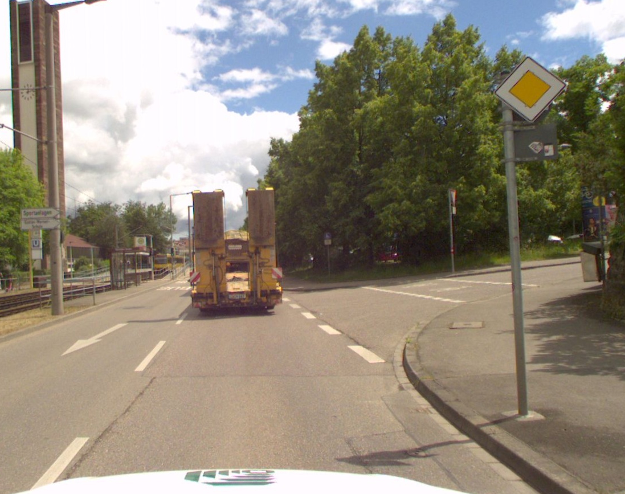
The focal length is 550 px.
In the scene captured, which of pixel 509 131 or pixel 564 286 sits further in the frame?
pixel 509 131

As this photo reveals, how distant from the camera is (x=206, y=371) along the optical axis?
7.57 m

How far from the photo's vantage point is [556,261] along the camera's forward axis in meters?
25.3

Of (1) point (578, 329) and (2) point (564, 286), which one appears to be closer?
(1) point (578, 329)

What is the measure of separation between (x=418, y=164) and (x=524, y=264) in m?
6.93

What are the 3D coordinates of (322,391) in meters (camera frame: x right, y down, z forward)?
(0.07, 1.65, 6.46)

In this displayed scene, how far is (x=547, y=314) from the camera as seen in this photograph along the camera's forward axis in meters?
11.2

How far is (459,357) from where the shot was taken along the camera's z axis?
7.79m

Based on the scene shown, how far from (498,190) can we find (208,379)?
23282 mm

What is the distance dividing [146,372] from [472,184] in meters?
24.1

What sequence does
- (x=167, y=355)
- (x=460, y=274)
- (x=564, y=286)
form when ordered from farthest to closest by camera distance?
(x=460, y=274) → (x=564, y=286) → (x=167, y=355)

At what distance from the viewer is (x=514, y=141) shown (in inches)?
1135

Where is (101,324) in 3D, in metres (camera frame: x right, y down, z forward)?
(-5.43, 1.96, 13.38)

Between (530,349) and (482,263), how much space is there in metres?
20.9

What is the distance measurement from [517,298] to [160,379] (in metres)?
9.85

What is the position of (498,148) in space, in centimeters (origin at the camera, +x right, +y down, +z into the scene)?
(822, -444, 2730)

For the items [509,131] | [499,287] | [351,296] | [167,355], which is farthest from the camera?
[509,131]

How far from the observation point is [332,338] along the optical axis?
34.9 feet

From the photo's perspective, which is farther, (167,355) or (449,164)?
(449,164)

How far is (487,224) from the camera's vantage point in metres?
31.9

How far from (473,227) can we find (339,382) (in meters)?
22.8

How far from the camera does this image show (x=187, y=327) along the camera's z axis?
40.8 feet

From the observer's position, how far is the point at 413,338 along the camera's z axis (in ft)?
31.2
